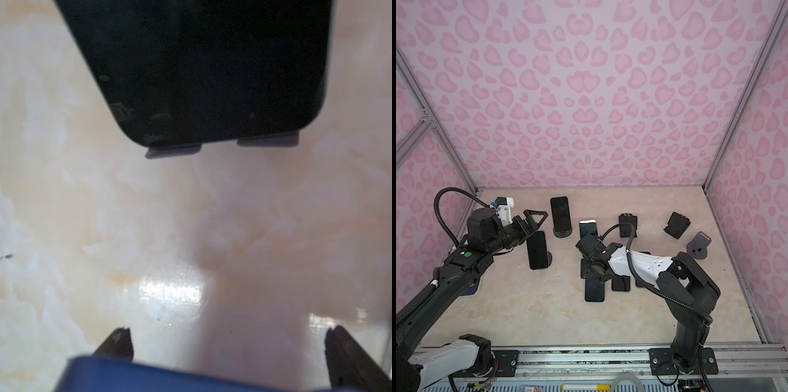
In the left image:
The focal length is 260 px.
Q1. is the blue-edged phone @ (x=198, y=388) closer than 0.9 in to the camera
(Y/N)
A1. N

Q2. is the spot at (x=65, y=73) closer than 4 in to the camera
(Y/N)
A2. N

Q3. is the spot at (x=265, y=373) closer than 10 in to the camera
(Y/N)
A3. Y

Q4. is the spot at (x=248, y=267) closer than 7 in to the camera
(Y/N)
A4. Y

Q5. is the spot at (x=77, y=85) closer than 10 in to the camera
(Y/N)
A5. Y

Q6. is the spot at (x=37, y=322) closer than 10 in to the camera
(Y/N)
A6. Y

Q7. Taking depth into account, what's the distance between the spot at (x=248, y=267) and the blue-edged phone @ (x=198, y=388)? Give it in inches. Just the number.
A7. 3.1

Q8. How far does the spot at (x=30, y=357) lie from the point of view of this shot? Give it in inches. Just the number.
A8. 6.7

